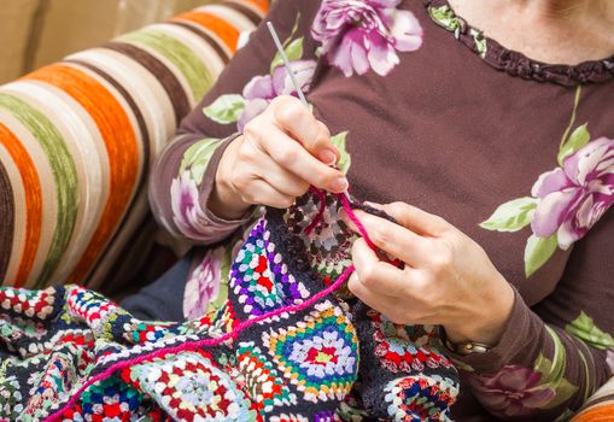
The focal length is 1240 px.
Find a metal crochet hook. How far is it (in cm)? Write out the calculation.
Pixel: (291, 75)
Endpoints: (267, 22), (349, 200)
Size in the image = √((349 - 267)² + (200 - 22)²) = 196 px
Physical size ≈ 18.2 cm
Depth = focal length × physical size / size in the image = 1240 × 18.2 / 196 = 115.1 cm
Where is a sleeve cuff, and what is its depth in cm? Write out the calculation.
Pixel: (210, 188)
Endpoints: (216, 148), (223, 227)
Size in the image = √((223 - 216)² + (227 - 148)²) = 79 px
Physical size ≈ 8.1 cm
Depth = focal length × physical size / size in the image = 1240 × 8.1 / 79 = 127.1 cm
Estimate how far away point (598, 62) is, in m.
1.291
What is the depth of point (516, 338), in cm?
120.9
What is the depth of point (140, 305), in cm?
140.6
